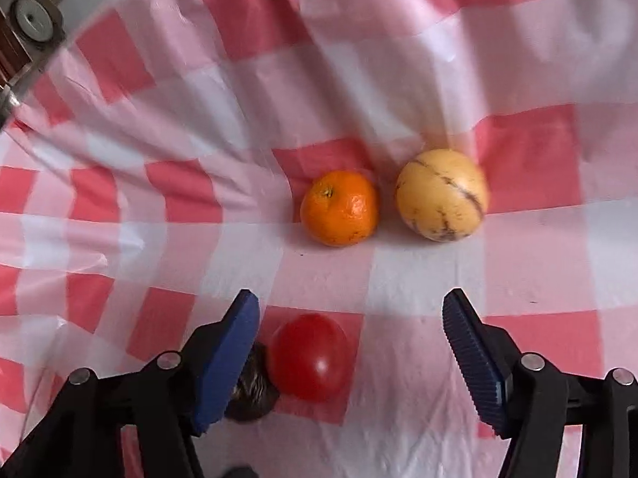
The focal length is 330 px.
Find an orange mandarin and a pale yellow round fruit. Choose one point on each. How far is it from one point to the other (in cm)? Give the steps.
Orange mandarin: pixel (339, 207), depth ≈ 16.5 cm
Pale yellow round fruit: pixel (442, 195), depth ≈ 14.1 cm
Gap in the image plane ≈ 4.6 cm
Depth gap = 16.5 − 14.1 = 2.4 cm
Straight-line distance = √(gap in the image plane² + depth gap²) = √(4.6² + 2.4²) = 5.2 cm
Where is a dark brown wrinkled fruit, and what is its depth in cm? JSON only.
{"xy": [253, 390], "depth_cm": 12.8}
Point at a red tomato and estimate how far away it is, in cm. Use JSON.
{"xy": [310, 364], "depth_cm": 11.9}
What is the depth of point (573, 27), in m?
0.095
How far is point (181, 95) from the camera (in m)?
0.162
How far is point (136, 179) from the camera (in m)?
0.225
